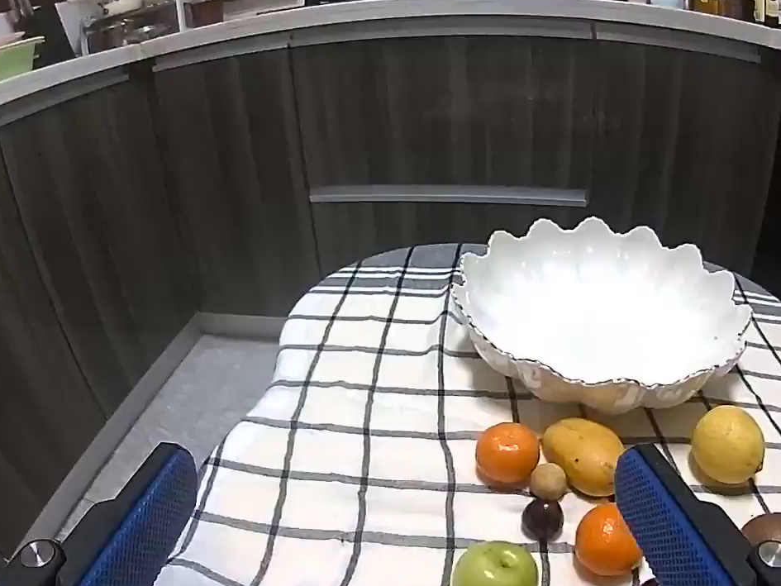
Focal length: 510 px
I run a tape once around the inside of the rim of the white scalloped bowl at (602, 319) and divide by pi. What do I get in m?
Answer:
0.267 m.
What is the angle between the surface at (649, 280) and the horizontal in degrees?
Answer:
47 deg.
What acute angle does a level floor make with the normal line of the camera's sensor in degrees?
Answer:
30 deg.
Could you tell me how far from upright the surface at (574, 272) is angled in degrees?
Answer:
46 deg.
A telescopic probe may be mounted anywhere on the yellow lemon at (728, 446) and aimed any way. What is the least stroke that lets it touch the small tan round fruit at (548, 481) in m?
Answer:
0.101 m.
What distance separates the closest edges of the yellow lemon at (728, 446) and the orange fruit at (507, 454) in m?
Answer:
0.119 m.
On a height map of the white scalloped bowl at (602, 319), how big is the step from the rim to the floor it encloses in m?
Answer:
0.061 m.
